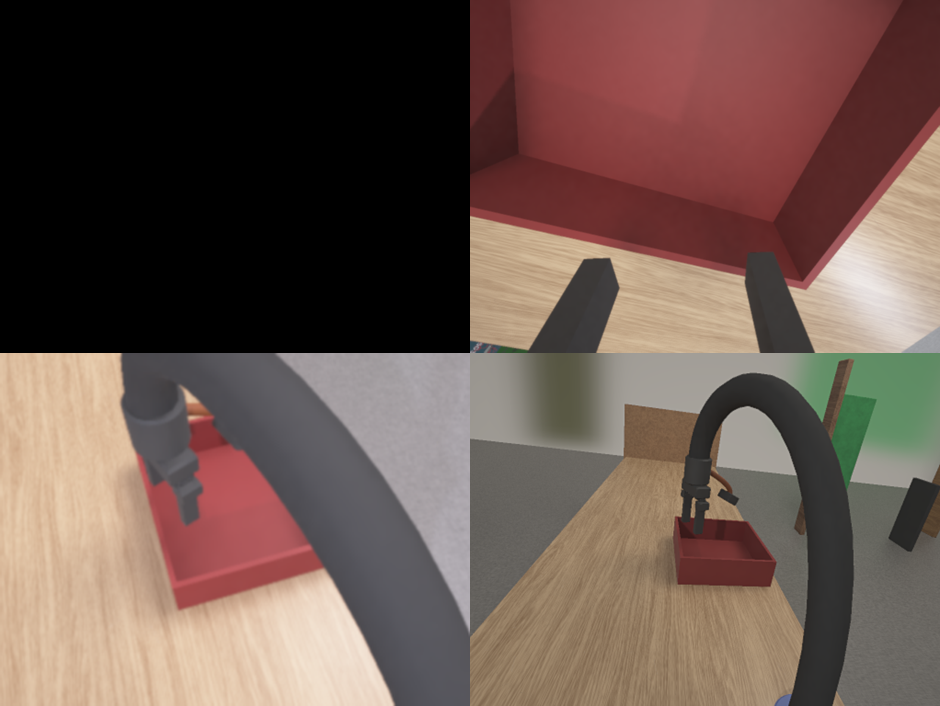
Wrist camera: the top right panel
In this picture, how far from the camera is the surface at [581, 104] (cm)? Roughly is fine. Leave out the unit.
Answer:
17
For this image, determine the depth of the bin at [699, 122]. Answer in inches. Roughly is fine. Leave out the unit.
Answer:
7
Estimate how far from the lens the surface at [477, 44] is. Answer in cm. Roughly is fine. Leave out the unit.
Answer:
13
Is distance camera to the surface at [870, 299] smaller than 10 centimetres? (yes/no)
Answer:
No
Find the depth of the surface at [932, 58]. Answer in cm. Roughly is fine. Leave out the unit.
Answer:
11
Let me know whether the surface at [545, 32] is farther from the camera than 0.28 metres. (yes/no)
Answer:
No
